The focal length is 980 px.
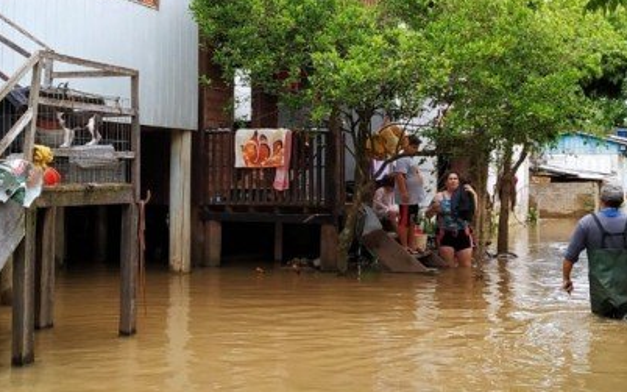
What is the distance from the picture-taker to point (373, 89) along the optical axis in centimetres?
1452

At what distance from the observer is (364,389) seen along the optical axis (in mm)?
7971

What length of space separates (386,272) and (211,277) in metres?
3.01

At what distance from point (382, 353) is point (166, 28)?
7.64 metres

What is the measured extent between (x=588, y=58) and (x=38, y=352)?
10.3 metres

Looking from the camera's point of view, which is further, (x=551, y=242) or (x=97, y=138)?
(x=551, y=242)

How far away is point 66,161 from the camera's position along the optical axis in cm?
945

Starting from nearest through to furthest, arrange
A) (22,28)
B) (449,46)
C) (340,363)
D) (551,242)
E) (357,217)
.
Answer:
1. (340,363)
2. (22,28)
3. (449,46)
4. (357,217)
5. (551,242)

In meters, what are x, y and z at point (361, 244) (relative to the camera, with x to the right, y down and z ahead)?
(0.83, 0.84, 17.21)

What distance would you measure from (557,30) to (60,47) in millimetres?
7456

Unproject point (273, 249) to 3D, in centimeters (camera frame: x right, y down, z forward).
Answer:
(-79, 105, 1955)

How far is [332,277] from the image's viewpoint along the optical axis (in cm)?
1607

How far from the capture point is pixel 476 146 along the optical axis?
651 inches

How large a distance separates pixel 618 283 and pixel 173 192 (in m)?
8.05

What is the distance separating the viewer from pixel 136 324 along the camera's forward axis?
10.7 meters

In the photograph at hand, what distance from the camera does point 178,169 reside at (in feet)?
53.3

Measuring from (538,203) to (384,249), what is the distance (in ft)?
76.4

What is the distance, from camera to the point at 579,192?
3908 cm

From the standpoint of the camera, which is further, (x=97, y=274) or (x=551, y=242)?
(x=551, y=242)

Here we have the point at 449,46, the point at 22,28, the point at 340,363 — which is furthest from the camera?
the point at 449,46

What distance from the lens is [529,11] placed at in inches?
593

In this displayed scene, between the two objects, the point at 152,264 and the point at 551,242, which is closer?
the point at 152,264

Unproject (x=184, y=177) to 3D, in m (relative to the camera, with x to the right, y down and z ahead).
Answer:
(-2.13, -0.31, 16.26)
